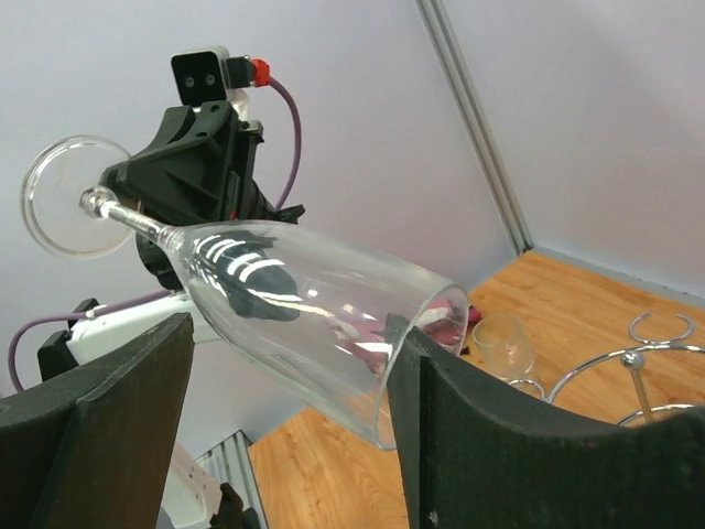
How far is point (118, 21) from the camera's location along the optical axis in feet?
2.26

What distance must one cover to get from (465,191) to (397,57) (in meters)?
0.30

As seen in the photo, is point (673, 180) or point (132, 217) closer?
point (132, 217)

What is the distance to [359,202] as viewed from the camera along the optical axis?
92.3cm

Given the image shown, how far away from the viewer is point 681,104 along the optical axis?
2.005 ft

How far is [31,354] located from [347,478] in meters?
0.58

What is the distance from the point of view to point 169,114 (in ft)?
1.14

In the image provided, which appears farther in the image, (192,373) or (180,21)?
(192,373)

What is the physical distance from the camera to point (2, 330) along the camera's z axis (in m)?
0.74

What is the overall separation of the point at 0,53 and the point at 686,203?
99.5cm

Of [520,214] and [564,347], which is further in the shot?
[520,214]

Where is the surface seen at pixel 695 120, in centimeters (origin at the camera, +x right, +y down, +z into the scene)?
(40.8, -17.2, 60.7)

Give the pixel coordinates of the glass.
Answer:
(304, 298)

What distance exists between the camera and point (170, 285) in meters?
0.45

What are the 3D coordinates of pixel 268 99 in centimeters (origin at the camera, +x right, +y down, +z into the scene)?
(-14.7, -28.5, 80.6)

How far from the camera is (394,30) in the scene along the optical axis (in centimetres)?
85.8

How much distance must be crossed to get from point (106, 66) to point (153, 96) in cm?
8.1

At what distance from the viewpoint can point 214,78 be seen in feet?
1.17
